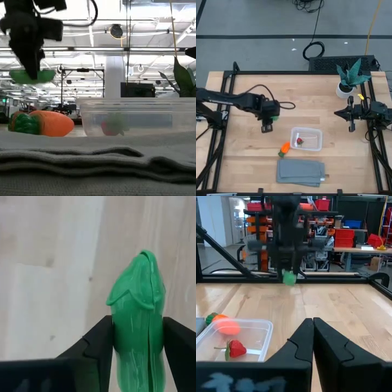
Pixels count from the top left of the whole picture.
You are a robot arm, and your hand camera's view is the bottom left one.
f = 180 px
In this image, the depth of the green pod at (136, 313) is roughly 8.6 cm.
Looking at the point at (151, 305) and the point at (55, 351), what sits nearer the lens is the point at (151, 305).
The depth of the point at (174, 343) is 8.2 cm.
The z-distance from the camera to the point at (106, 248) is 20.7 cm.
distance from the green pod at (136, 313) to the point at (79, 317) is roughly 13.9 cm
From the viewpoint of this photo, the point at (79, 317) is 21.8 cm away.
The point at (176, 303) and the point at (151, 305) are 13.2 cm apart.
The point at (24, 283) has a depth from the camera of 22.5 cm.
